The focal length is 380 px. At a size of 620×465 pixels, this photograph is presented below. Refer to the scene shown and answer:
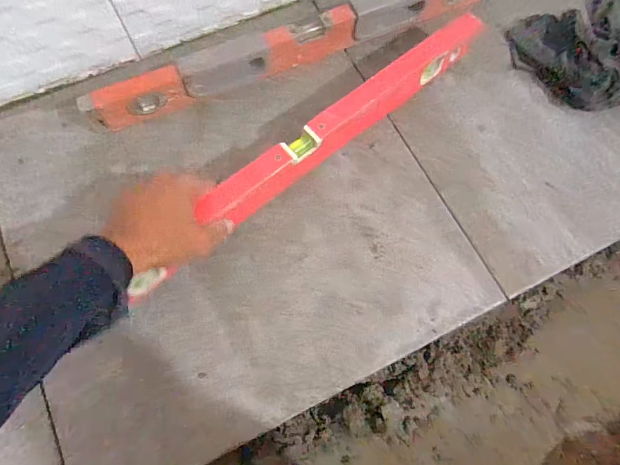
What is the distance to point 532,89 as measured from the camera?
55.0 centimetres

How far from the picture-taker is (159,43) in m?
0.52

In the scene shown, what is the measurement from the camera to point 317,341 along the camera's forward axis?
1.421 ft

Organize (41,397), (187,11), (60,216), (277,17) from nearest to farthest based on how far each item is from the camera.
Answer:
(41,397), (60,216), (187,11), (277,17)

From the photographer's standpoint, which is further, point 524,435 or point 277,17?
point 277,17

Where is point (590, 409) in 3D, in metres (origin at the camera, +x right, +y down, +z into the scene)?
(0.336, 0.212, 0.485)

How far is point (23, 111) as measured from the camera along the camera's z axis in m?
0.49

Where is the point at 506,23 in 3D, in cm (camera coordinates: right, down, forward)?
(29.9, -32.1, 59.2)

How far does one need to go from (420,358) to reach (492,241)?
0.16m

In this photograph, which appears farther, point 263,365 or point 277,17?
point 277,17

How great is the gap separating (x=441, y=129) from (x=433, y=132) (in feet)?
0.04

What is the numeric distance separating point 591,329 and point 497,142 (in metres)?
0.26

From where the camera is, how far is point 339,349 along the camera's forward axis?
1.412 feet

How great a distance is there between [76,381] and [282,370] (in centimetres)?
22.0

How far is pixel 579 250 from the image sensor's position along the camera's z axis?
489 millimetres

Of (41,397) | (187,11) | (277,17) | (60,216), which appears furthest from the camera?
(277,17)

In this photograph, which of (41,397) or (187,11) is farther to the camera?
(187,11)

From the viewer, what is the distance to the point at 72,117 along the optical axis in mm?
487

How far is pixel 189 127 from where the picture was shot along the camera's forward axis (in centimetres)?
48.2

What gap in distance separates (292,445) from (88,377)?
0.778 feet

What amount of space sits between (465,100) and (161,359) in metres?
0.51

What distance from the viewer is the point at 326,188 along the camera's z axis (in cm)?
47.5

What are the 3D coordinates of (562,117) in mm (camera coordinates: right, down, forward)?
(338, -156, 529)
